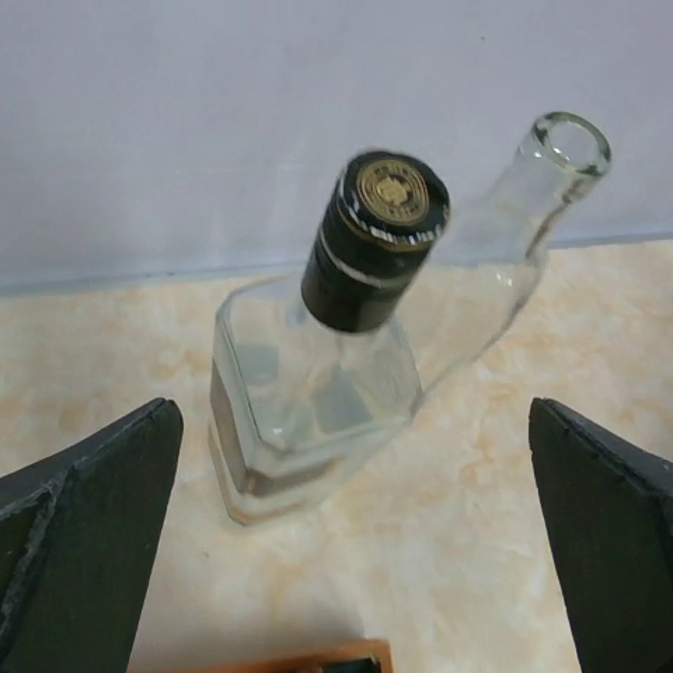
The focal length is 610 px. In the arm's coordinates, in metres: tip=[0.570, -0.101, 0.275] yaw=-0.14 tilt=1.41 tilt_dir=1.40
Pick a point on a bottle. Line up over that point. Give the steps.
Bottle: at (316, 389)
Spot straight below the gripper: (270, 580)
Gap right in the image ≈ -0.004 m
Gap up in the image ≈ 0.027 m
Image right, in the arm's axes = (cos(yaw), sin(yaw)) = (cos(-0.14), sin(-0.14)) = (0.990, -0.140)
Image up, in the arm's axes = (-sin(yaw), cos(yaw)) = (0.140, 0.990)
Move = gap right × image right + gap up × image up = -0.004 × (0.990, -0.140) + 0.027 × (0.140, 0.990) = (0.000, 0.027) m
New position = tip + move = (0.570, -0.101) + (0.000, 0.027) = (0.570, -0.074) m
Length of the move = √(0.000² + 0.027²) = 0.027 m
Lined up to begin with (within 0.02 m)? 0.027 ≥ 0.02, so no
